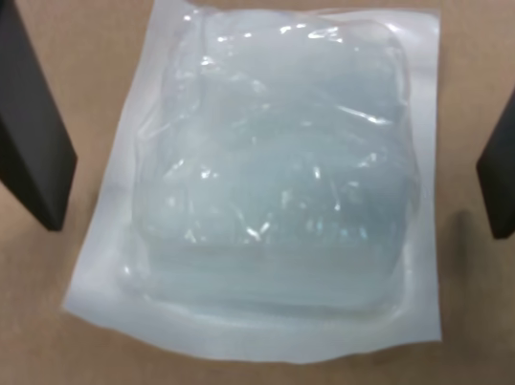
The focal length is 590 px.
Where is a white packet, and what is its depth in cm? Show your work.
Position in the image: (130, 290)
Edge pixels: (105, 175), (433, 189)
Span in the image = sqrt((433 - 105)^2 + (189 - 175)^2) = 328 px
Physical span ≈ 7.1 cm
Distance from the camera = focal length * physical span / span in the image = 590 * 7.1 / 328 = 12.8 cm
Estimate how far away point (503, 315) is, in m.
0.119
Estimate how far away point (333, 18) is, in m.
0.150
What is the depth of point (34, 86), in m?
0.098
